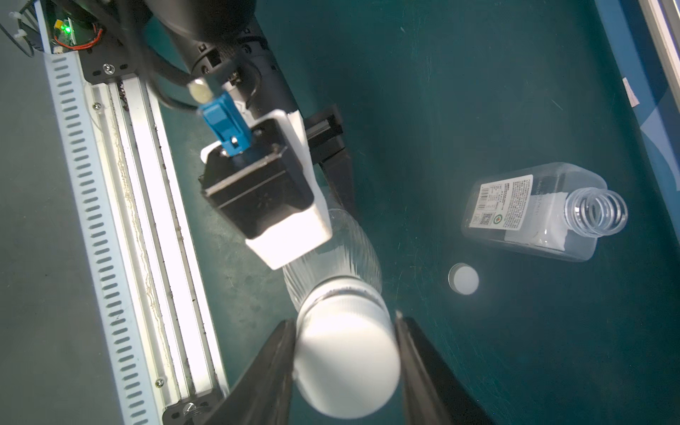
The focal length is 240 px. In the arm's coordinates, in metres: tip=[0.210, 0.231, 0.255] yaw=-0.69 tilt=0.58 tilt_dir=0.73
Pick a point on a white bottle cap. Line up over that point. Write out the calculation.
White bottle cap: pixel (345, 353)
Spot straight below the gripper: (353, 336)
Offset right in the picture: about -0.004 m
Offset up in the picture: about -0.001 m
Picture right, in the arm's axes = (cos(yaw), sin(yaw)) = (cos(-0.69), sin(-0.69)) = (0.771, -0.637)
Picture up, in the arm's axes = (-sin(yaw), cos(yaw)) = (0.637, 0.771)
Move = offset right * picture right + offset up * picture up = -0.004 * (0.771, -0.637) + (-0.001) * (0.637, 0.771) = (-0.004, 0.002) m
New position = tip + move = (0.210, 0.231) + (-0.004, 0.002) = (0.206, 0.233) m
Distance to move = sqrt((-0.004)^2 + 0.002^2) = 0.004 m
Lined up to begin with (within 0.02 m)? 0.004 < 0.02, so yes
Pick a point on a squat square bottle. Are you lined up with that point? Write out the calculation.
Squat square bottle: pixel (533, 214)
Spot straight below the gripper: (353, 336)
Offset right in the picture: about 0.199 m
Offset up in the picture: about 0.054 m
Picture right, in the arm's axes = (cos(yaw), sin(yaw)) = (cos(-0.69), sin(-0.69)) = (0.771, -0.637)
Picture up, in the arm's axes = (-sin(yaw), cos(yaw)) = (0.637, 0.771)
Move = offset right * picture right + offset up * picture up = 0.199 * (0.771, -0.637) + 0.054 * (0.637, 0.771) = (0.188, -0.085) m
New position = tip + move = (0.210, 0.231) + (0.188, -0.085) = (0.398, 0.146) m
Distance to move = sqrt(0.188^2 + (-0.085)^2) = 0.206 m
Lined up (within 0.02 m)? 0.206 >= 0.02, so no
